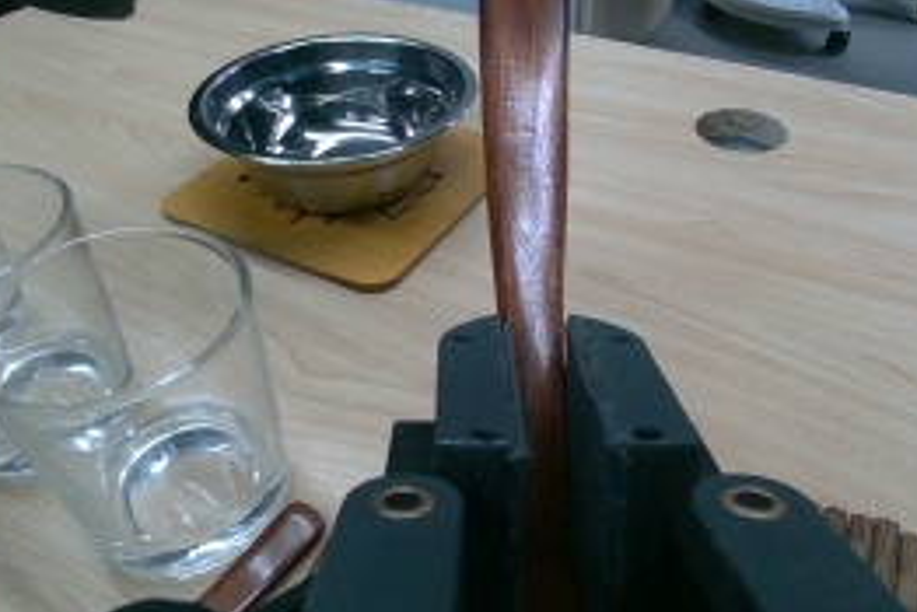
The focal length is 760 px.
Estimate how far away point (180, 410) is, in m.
0.182
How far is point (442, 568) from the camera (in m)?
0.061
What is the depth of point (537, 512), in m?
0.090
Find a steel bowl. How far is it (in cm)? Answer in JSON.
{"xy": [330, 110], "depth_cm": 39.1}
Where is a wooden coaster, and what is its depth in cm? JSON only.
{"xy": [362, 250], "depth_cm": 34.3}
